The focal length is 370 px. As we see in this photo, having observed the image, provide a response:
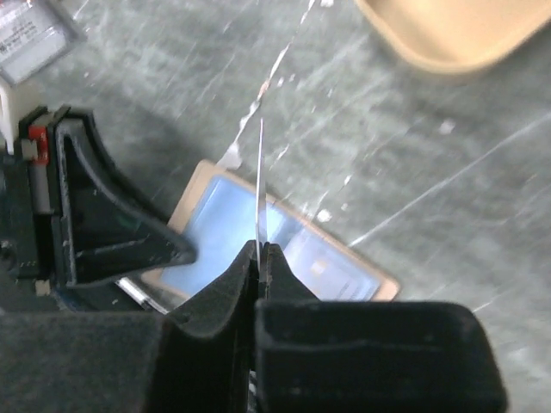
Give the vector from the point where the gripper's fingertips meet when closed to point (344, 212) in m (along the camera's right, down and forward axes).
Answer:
(0.051, -0.014, 0.101)

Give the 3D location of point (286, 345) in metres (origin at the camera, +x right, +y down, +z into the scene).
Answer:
(0.001, 0.012, 0.031)

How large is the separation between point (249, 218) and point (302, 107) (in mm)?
85

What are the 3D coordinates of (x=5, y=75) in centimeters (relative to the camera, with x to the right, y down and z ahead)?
(-12.5, -6.1, 17.2)

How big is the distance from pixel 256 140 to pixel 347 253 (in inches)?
3.99

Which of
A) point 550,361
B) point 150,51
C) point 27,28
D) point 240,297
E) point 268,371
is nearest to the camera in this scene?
point 268,371

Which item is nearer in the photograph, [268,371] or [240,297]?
[268,371]

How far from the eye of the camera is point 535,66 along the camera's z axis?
206 mm

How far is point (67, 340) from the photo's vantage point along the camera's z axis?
0.032m

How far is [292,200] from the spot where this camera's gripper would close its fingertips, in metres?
0.116

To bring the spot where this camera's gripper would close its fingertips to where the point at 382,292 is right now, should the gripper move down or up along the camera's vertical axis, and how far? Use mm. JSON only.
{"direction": "down", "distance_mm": 39}

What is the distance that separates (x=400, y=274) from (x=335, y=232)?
0.164 ft

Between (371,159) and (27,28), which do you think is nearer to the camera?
(27,28)

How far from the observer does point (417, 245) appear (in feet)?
0.776

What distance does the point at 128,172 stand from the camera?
31.0 centimetres

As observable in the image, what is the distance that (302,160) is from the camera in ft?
0.844

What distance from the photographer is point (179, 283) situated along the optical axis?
285 millimetres

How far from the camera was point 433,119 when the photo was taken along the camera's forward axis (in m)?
0.226

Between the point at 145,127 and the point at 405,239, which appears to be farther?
the point at 145,127

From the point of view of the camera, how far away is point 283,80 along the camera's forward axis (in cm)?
25.7

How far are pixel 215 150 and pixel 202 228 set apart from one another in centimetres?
5.9

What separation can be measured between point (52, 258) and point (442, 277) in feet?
0.779

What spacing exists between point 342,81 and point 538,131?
11.8 centimetres

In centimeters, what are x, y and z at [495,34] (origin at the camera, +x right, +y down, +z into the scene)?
(12.5, -9.8, 20.9)

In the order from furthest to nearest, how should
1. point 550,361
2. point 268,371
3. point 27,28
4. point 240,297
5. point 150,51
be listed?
point 150,51
point 550,361
point 27,28
point 240,297
point 268,371

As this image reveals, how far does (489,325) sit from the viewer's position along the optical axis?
0.226m

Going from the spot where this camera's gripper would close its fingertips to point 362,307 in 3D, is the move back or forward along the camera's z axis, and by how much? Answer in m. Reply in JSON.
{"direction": "back", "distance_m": 0.116}
